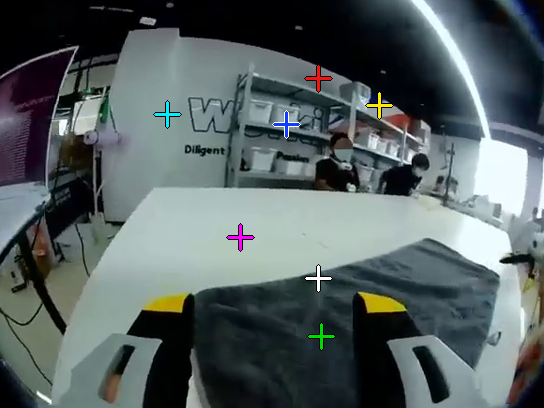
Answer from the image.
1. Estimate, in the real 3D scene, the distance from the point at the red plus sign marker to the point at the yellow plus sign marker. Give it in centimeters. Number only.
178
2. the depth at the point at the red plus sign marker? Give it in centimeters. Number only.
271
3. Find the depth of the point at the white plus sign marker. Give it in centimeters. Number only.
30
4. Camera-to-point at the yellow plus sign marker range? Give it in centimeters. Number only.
350
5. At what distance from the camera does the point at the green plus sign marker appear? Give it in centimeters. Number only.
19
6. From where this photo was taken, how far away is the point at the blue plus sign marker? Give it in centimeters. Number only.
214
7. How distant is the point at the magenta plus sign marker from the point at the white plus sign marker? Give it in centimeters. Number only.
21
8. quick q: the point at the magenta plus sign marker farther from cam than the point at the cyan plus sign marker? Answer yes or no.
no
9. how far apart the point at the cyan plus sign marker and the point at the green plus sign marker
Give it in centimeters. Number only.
263
